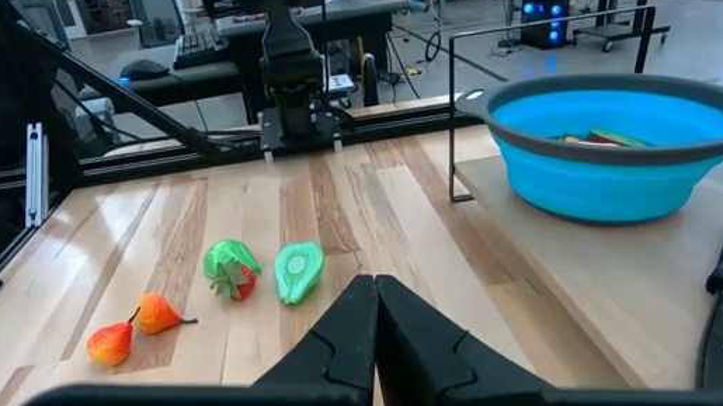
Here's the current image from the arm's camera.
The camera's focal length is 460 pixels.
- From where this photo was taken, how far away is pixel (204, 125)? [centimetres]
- 108 centimetres.
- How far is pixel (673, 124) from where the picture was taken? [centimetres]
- 42 centimetres.
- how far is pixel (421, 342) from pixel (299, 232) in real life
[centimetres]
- 44 centimetres.
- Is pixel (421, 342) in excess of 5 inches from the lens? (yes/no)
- No.
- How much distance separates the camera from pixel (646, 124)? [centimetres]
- 44 centimetres.
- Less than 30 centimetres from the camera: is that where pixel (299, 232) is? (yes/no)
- No.
